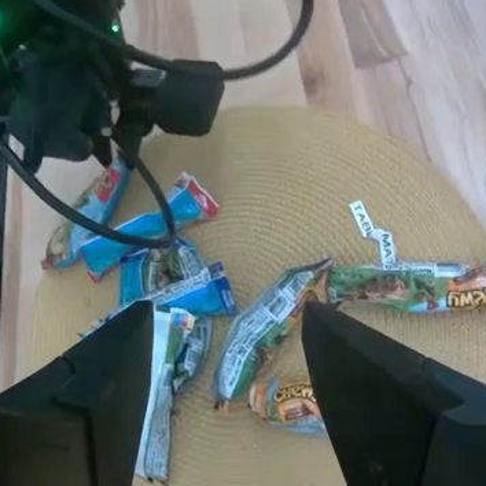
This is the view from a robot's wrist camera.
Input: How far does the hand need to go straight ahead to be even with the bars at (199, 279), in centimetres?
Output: 20.6 centimetres.
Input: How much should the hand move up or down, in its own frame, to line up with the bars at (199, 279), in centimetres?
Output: 8.7 centimetres down.
